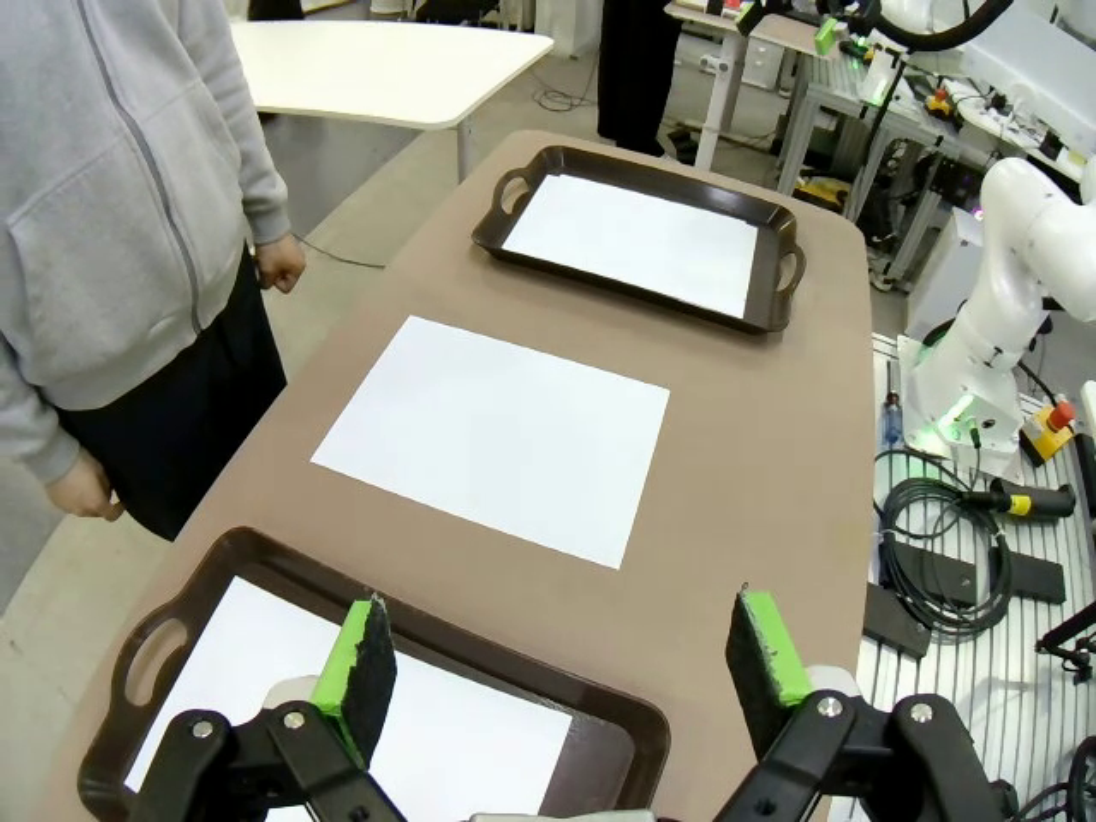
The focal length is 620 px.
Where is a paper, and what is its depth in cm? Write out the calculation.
Location: (519, 440)
Edge pixels: (360, 388), (645, 480)
Size in the image = √((645 − 360)² + (480 − 388)²) = 299 px
Physical size ≈ 29.4 cm
Distance from the camera = focal length × physical size / size in the image = 620 × 29.4 / 299 = 61.0 cm
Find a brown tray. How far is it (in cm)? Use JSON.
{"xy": [613, 752], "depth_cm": 40.7}
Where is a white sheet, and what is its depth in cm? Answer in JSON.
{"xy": [466, 749], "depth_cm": 40.1}
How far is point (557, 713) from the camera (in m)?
0.424
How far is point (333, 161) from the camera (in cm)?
219.5
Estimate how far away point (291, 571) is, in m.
0.470
